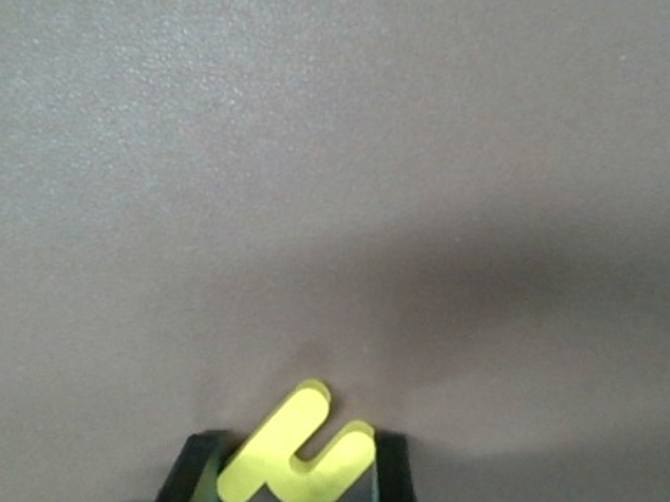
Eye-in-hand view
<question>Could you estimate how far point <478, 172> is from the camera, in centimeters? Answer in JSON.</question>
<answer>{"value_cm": 15.0}</answer>
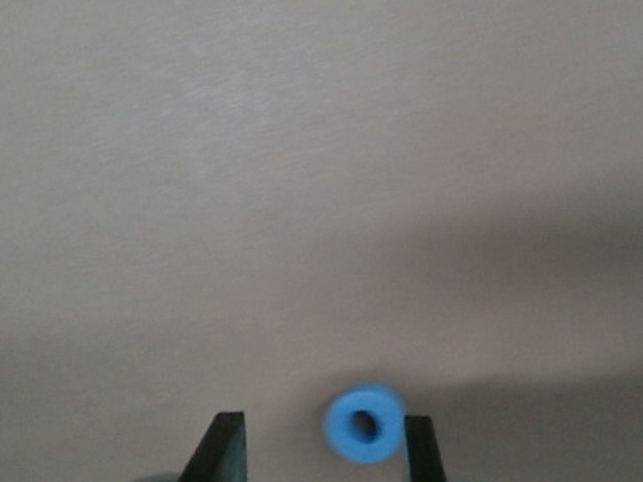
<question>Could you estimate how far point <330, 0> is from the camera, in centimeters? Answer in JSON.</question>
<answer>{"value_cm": 19.4}</answer>
